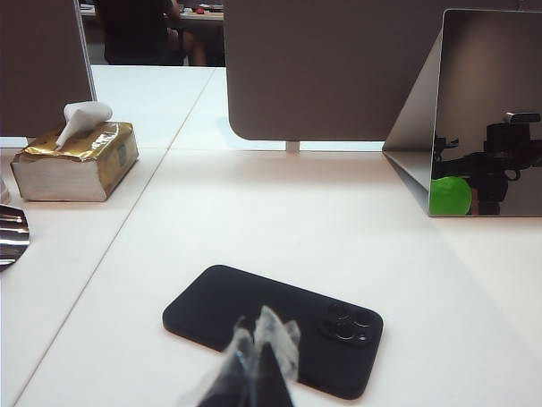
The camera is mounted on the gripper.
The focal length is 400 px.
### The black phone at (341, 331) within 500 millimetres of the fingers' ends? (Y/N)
Y

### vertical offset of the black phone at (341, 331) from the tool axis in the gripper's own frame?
down 158 millimetres

